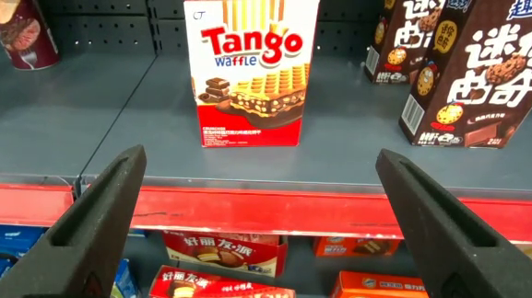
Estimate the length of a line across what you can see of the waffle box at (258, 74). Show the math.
Actual size ≈ 9.5 cm
Edge pixels: (191, 74), (309, 74)
Size in pixels = 309 - 191 = 118 px
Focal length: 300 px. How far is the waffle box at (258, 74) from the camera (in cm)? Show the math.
Distance from the camera = focal length * actual size / size in pixels = 300 * 9.5 / 118 = 24.2 cm
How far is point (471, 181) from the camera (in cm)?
24.6
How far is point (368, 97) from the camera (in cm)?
35.1
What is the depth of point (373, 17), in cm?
41.0
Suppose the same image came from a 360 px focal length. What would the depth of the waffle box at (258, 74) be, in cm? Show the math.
Distance from the camera = focal length * actual size / size in pixels = 360 * 9.5 / 118 = 29.0 cm
